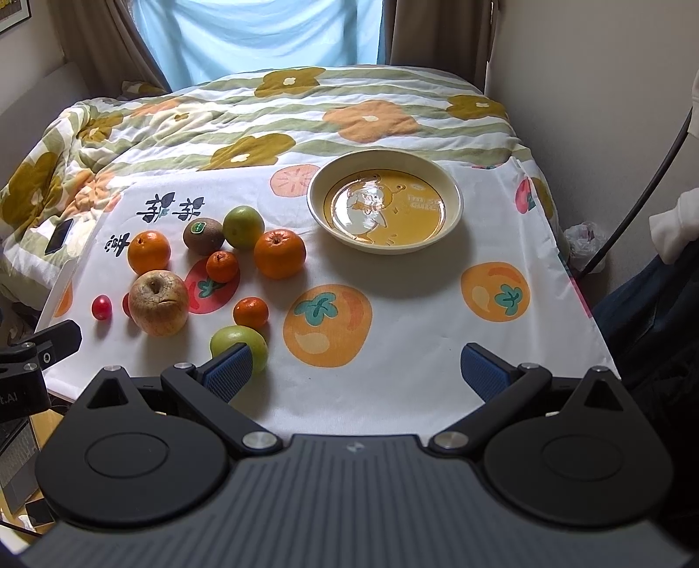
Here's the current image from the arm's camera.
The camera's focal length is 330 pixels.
Question: The spot at pixel (x=363, y=50) is how far from the camera? Measure in m. Roughly is fine.
Answer: 1.43 m

Question: am i right that the spot at pixel (x=364, y=61) is further from camera than the spot at pixel (x=121, y=147)
Answer: yes

Question: Answer this for the image: the spot at pixel (x=252, y=385) closer to the camera than the spot at pixel (x=248, y=164)?
Answer: yes

